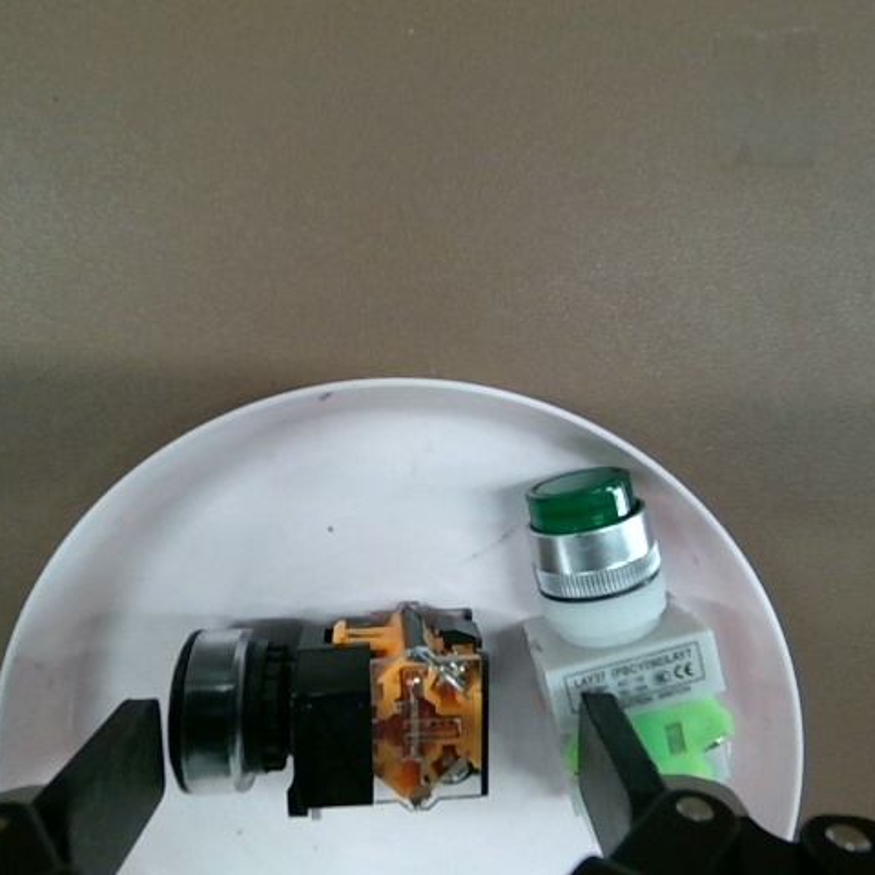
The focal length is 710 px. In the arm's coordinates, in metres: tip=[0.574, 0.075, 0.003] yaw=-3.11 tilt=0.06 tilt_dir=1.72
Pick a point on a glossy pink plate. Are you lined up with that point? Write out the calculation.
Glossy pink plate: at (378, 456)
Where the gripper would land: (375, 712)
Error right in the image ≈ 0.002 m
Error up in the image ≈ 0.059 m
Image right, in the arm's axes = (cos(yaw), sin(yaw)) = (cos(-3.11), sin(-3.11)) = (-1.000, -0.032)
Image up, in the arm's axes = (-sin(yaw), cos(yaw)) = (0.032, -1.000)
Move = error right × image right + error up × image up = 0.002 × (-1.000, -0.032) + 0.059 × (0.032, -1.000) = (0.000, -0.059) m
New position = tip + move = (0.574, 0.075) + (0.000, -0.059) = (0.574, 0.016) m
Distance to move = √(0.000² + (-0.059)²) = 0.059 m
Lined up (within 0.02 m)? 0.059 ≥ 0.02, so no
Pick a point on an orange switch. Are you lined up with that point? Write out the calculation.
Orange switch: at (378, 711)
Where the gripper would land: (375, 712)
Error right in the image ≈ 0.001 m
Error up in the image ≈ 0.007 m
Image right, in the arm's axes = (cos(yaw), sin(yaw)) = (cos(-3.11), sin(-3.11)) = (-1.000, -0.032)
Image up, in the arm's axes = (-sin(yaw), cos(yaw)) = (0.032, -1.000)
Move = error right × image right + error up × image up = 0.001 × (-1.000, -0.032) + 0.007 × (0.032, -1.000) = (-0.001, -0.007) m
New position = tip + move = (0.574, 0.075) + (-0.001, -0.007) = (0.573, 0.068) m
Distance to move = √((-0.001)² + (-0.007)²) = 0.007 m
Lined up (within 0.02 m)? 0.007 < 0.02, so yes
